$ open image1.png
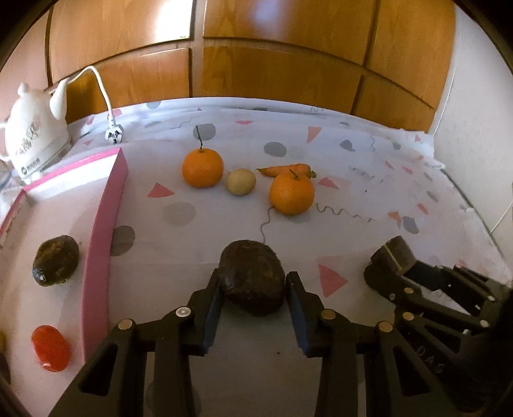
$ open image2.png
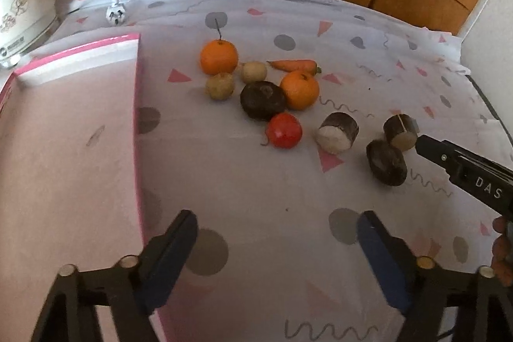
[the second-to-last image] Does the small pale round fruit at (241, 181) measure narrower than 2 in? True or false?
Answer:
true
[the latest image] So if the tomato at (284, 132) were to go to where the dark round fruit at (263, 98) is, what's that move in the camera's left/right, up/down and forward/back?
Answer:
left 0.7 in, up 1.2 in and forward 0.7 in
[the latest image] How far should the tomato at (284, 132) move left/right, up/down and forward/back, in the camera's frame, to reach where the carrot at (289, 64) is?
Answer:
right 0.3 in, up 3.3 in and forward 3.0 in
